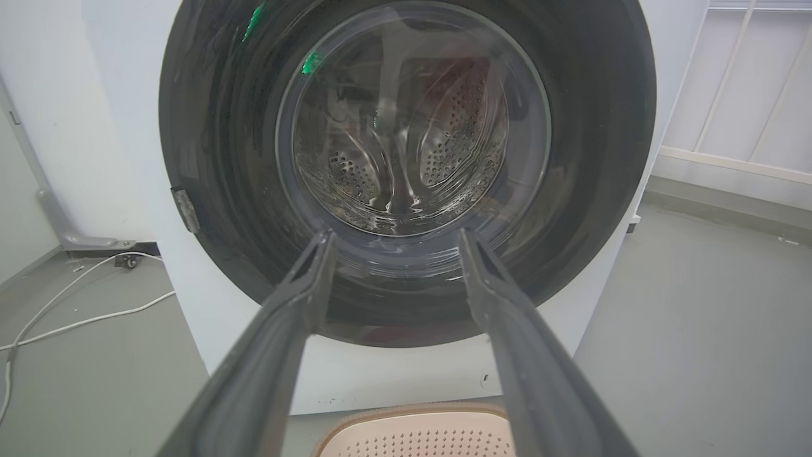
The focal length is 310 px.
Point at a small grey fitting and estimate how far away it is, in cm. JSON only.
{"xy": [184, 209], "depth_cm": 30.7}
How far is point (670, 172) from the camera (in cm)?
157.3
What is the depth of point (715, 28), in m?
1.242
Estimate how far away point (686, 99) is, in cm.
140.7
